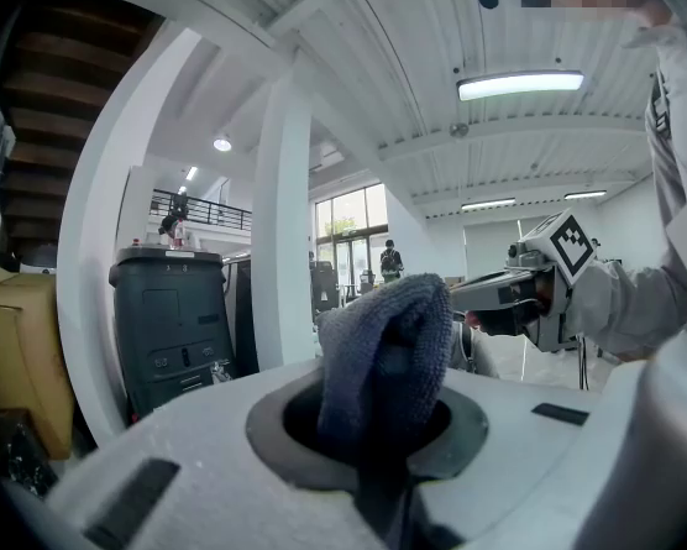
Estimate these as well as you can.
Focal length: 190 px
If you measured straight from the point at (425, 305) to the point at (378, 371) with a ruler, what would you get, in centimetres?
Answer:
3
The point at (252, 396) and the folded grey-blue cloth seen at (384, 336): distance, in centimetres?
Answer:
6
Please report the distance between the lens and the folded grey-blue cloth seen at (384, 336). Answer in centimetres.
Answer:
7
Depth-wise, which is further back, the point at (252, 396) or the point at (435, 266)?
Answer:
point at (435, 266)
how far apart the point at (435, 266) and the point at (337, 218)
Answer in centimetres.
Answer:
312
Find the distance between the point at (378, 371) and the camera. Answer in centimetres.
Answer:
7
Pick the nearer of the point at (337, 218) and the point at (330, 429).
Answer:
point at (330, 429)
